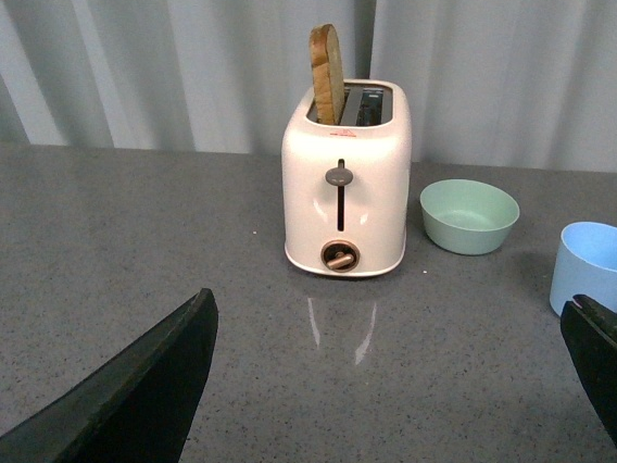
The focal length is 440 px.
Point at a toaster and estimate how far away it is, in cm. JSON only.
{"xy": [345, 171], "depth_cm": 37.3}
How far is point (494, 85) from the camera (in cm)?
64.9
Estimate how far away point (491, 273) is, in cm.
48.6
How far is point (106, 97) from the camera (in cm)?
68.7
